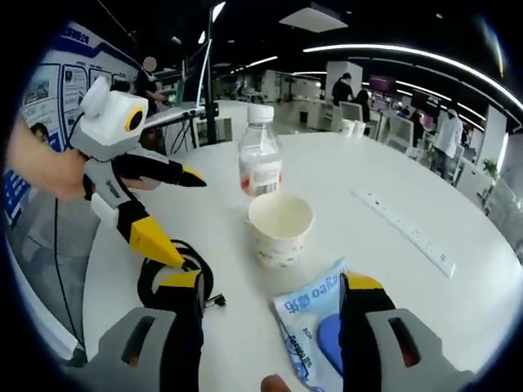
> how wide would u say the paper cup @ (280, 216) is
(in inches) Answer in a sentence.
Side to side, the width of the paper cup @ (280, 216) is about 2.1 inches.
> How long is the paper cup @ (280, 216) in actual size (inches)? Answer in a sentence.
Physically, the paper cup @ (280, 216) is about 3.5 inches in length.
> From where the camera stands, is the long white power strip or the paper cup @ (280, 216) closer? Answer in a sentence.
Comparing how far the long white power strip and the paper cup @ (280, 216) are from the camera, the nearer is the paper cup.
